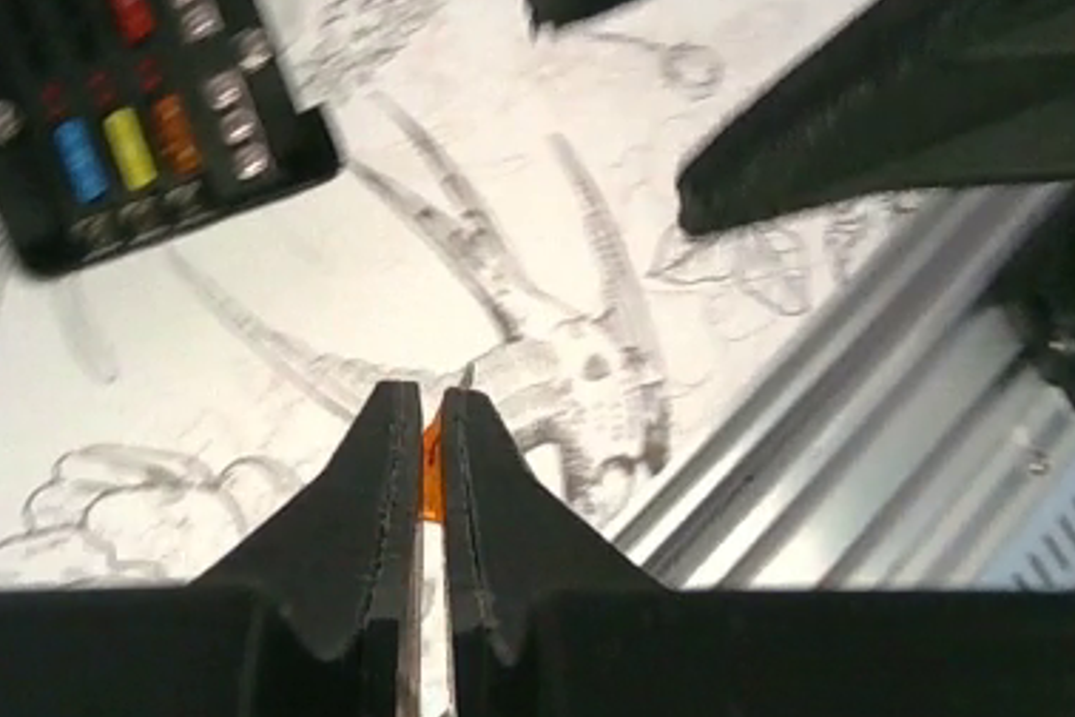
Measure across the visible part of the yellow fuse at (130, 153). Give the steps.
True size: about 2.0 cm
Edges: (116, 113), (143, 188)
Size in the image = sqrt((143 - 116)^2 + (188 - 113)^2) = 80 px
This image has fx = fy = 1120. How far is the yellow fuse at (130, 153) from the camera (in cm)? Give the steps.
Distance = focal length * true size / size in the image = 1120 * 2.0 / 80 = 28.0 cm
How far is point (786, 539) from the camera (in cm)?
39.0
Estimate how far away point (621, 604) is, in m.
0.034
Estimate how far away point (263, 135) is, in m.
0.305
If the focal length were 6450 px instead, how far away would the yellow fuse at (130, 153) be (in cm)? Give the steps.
Distance = focal length * true size / size in the image = 6450 * 2.0 / 80 = 161.2 cm
